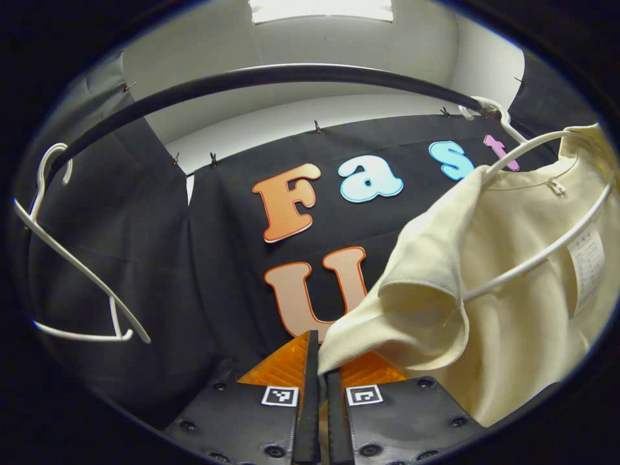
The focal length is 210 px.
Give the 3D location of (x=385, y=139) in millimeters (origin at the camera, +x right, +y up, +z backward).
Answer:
(329, 470, -783)

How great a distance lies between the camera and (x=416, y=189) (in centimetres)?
63.4

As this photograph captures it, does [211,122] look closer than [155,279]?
No

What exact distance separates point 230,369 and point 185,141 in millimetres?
2198

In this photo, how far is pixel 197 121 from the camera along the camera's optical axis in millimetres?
1620

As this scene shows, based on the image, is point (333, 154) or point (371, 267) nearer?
point (371, 267)

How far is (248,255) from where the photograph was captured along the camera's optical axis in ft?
2.29

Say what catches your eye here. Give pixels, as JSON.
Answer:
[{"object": "cream garment", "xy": [521, 303]}, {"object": "black rail", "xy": [269, 76]}, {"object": "empty white hanger", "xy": [75, 258]}]

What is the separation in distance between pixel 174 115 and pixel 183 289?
2003 millimetres

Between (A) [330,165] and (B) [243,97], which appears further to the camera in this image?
(B) [243,97]

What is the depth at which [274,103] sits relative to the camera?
173.4 centimetres

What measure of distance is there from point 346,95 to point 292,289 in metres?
2.29

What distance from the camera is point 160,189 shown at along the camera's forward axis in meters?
0.67

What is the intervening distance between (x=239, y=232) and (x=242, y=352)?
0.50m

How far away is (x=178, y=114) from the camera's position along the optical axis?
4.715 ft

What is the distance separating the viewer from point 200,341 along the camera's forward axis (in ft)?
1.69

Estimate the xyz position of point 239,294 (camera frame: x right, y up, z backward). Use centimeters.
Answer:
(-24.9, -24.6, -66.4)

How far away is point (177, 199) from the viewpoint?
2.594 ft
